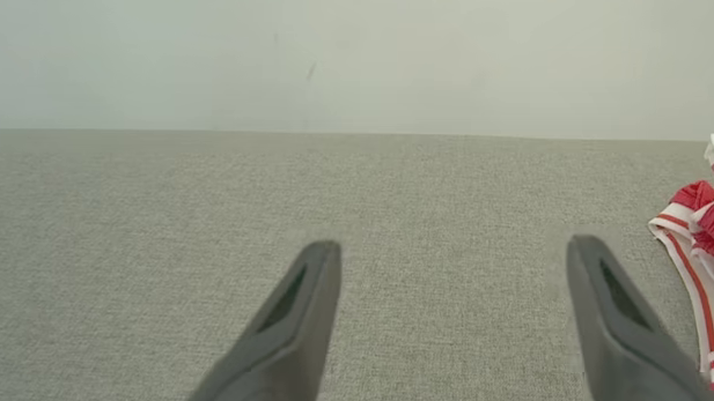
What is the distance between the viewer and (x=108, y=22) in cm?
66.5

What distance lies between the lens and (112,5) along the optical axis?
2.152 feet

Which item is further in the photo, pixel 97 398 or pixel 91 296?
pixel 91 296

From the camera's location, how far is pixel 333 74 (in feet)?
2.107

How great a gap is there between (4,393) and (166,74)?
482mm

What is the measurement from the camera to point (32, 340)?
279 mm

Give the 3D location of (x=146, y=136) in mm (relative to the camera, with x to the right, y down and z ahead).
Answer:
(-163, -49, 495)

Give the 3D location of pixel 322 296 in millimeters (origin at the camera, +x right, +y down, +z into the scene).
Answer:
(-6, 16, 98)

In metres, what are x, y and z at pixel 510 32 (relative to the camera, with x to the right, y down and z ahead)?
(0.160, -0.176, 0.583)

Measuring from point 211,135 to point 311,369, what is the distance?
0.423 meters

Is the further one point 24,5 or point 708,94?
point 24,5

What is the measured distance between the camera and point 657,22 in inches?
21.52

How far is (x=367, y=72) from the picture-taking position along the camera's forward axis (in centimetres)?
63.3

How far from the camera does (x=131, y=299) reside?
0.974 ft

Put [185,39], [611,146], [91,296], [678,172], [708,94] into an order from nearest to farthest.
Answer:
[91,296] < [678,172] < [611,146] < [708,94] < [185,39]

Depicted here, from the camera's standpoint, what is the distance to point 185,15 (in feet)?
2.118

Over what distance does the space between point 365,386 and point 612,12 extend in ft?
1.609

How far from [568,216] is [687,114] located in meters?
0.364

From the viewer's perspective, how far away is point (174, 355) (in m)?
0.261

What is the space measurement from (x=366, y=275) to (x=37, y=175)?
262 mm

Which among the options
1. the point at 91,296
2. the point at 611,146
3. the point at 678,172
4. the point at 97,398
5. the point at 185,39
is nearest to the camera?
the point at 97,398

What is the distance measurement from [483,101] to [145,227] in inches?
15.46

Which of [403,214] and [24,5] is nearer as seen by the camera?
[403,214]
